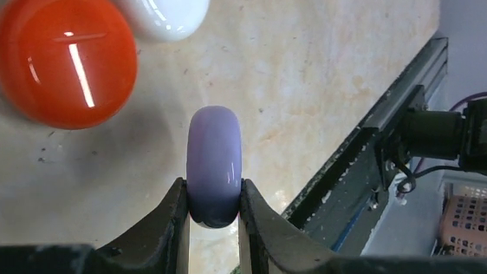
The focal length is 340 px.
If you tore the picture into two strips with a vertical tear separating the lavender disc located at <214, 157> from the red disc located at <62, 54>, which strip would the lavender disc located at <214, 157> be on, the right or left strip? right
If the wrist camera were rolled a full turn about its viewing axis before the shot, which side of the lavender disc located at <214, 157> would the red disc located at <62, 54> appear on, left or right? left
A scanner reads this picture one horizontal line at a time, beginning with the top line. Which of the lavender disc located at <214, 157> or the red disc located at <62, 54> does it reach first? the red disc
